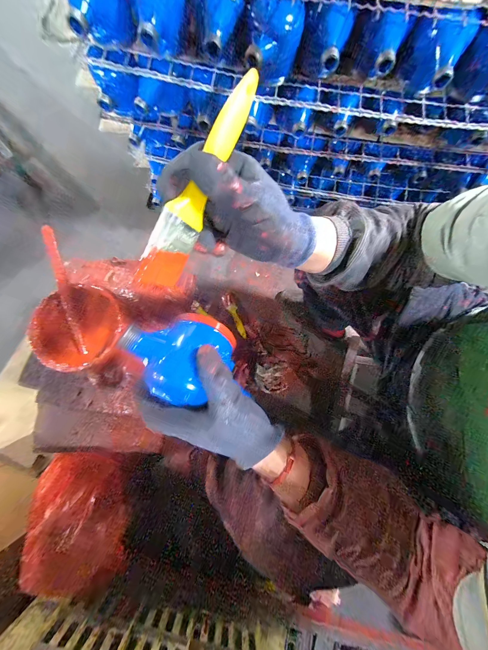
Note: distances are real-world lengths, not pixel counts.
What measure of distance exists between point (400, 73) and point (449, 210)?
32.6 cm

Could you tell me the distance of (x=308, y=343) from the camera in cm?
77.6

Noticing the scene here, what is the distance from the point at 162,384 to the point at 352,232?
25.9cm

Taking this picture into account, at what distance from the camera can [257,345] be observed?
758mm

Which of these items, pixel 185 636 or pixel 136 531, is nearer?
pixel 185 636

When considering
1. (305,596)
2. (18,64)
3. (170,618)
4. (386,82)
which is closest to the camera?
(386,82)

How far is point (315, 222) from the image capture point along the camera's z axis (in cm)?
26.5

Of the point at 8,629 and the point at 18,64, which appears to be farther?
the point at 18,64

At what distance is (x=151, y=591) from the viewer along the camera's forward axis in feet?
1.583

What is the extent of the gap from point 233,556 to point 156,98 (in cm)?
106.7

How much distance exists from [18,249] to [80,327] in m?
0.801

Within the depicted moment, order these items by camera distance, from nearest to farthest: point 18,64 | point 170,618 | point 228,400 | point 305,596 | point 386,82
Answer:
point 228,400 < point 386,82 < point 170,618 < point 305,596 < point 18,64

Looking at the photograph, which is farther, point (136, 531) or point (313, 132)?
point (136, 531)

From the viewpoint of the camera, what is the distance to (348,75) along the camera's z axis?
0.405 metres

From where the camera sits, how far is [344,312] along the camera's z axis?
47.6cm

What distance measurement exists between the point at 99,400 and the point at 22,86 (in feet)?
4.283

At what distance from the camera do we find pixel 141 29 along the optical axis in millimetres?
318

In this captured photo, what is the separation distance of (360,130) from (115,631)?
1127 millimetres

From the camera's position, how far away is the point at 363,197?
0.598 meters

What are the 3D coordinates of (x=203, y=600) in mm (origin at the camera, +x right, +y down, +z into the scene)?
(-87, 592, 501)

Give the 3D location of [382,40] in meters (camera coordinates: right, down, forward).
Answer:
(0.208, -0.430, 0.352)

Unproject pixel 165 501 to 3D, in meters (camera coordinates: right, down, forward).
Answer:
(-0.222, 0.503, 0.662)

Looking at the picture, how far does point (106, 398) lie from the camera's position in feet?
1.414
